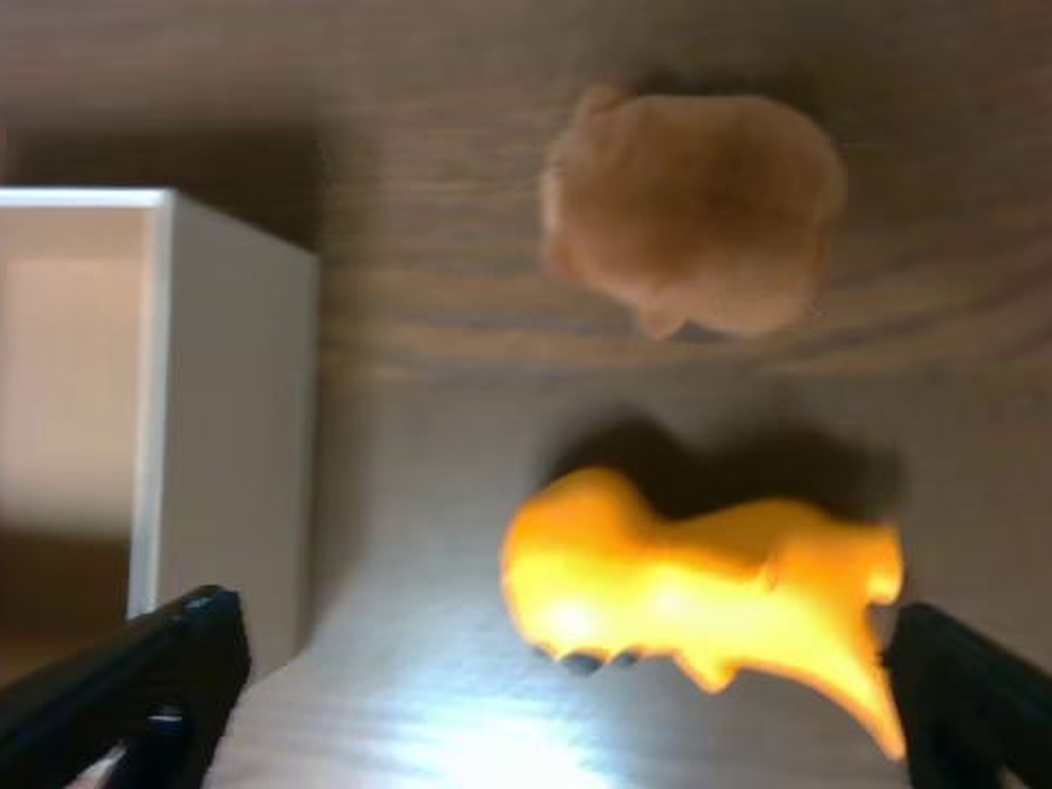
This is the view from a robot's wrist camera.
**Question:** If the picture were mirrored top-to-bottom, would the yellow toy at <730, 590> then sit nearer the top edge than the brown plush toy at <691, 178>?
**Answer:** Yes

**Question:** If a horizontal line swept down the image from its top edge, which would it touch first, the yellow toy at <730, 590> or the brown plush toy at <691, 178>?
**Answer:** The brown plush toy

